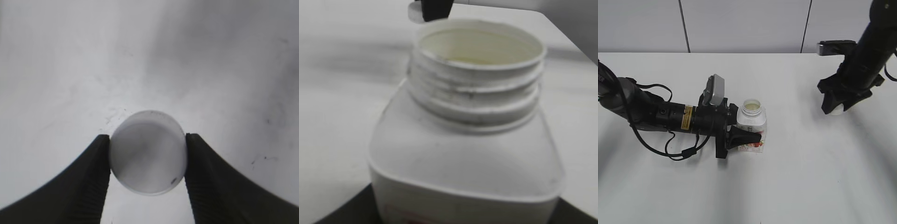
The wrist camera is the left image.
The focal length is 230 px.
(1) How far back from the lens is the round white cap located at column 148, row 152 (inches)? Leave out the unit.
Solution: 4.3
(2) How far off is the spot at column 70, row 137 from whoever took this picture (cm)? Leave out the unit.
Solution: 20.6
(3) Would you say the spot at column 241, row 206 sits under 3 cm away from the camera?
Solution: No
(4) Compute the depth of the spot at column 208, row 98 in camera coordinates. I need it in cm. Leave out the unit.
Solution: 17.4
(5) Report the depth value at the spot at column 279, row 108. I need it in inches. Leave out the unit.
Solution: 6.6
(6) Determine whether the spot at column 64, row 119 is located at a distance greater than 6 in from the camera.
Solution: Yes
